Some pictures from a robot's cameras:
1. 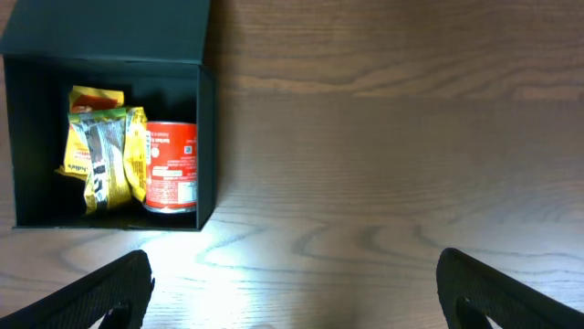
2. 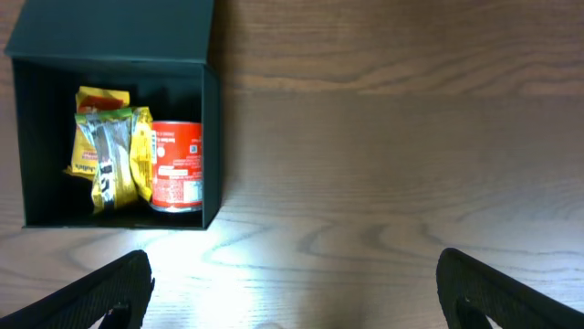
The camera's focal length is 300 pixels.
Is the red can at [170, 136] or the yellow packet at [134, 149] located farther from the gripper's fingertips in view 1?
yellow packet

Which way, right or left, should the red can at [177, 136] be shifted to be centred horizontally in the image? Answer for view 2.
right

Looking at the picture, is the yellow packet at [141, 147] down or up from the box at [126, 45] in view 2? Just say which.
down

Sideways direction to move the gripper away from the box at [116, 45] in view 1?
right

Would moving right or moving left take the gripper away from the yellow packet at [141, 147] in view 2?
right

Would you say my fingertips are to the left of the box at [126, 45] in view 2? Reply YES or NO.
NO

